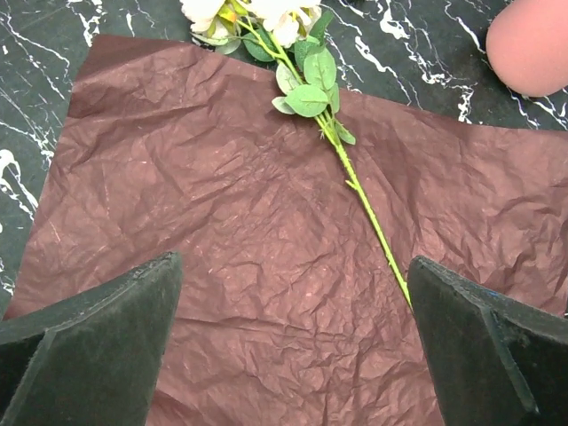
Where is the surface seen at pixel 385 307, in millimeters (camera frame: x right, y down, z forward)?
(106, 99, 395)

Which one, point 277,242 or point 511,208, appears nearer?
point 277,242

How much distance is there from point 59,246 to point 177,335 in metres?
0.132

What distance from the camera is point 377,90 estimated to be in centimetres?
44.3

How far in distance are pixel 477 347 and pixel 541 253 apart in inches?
15.98

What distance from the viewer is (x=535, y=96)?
1.548 ft

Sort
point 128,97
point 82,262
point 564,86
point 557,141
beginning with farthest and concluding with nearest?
point 564,86 > point 557,141 > point 128,97 > point 82,262

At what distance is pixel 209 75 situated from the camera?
40.2cm

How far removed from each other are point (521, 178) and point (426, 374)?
248 mm

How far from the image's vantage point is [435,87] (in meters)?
0.459

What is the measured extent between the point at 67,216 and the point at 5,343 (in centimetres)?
32.6

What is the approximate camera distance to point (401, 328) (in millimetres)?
394

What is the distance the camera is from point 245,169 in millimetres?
395

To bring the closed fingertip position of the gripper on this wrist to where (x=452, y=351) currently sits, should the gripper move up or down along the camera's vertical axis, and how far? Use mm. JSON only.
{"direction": "down", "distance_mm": 20}

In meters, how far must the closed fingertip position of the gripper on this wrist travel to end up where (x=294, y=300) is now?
0.241

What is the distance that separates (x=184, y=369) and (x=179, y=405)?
0.099 feet

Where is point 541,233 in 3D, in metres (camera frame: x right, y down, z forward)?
(0.291, 0.024, 0.418)

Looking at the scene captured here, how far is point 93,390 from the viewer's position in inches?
3.48

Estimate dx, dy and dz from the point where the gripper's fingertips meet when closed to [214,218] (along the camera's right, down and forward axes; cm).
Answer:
(-7.2, -1.3, 23.1)

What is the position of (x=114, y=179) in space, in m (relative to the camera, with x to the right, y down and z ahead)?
(-0.159, -0.031, 0.368)

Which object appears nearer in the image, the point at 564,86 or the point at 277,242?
the point at 277,242

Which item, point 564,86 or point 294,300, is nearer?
point 294,300

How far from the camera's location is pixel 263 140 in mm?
404

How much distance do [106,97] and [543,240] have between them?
48.5 centimetres

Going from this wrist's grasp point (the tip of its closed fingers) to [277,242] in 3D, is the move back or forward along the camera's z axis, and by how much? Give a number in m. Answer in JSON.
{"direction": "forward", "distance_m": 0.238}

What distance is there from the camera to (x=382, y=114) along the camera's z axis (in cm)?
43.6

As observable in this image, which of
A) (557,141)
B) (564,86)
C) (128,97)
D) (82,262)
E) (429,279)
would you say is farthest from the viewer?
(564,86)
